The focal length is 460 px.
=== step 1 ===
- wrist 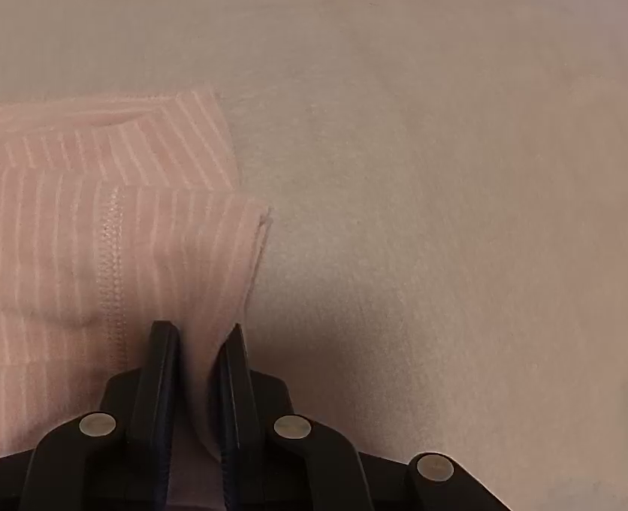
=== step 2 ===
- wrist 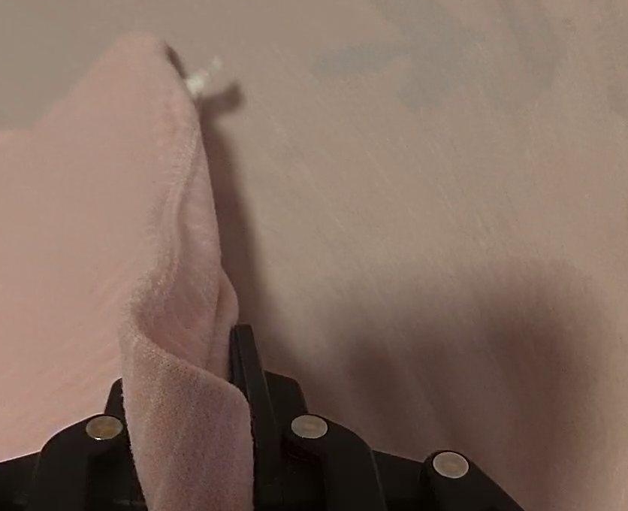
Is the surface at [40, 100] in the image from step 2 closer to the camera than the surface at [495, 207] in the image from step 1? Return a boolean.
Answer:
false
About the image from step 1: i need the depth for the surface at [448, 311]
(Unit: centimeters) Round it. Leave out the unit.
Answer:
13
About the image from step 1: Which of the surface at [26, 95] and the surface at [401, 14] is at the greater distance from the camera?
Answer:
surface at [401, 14]
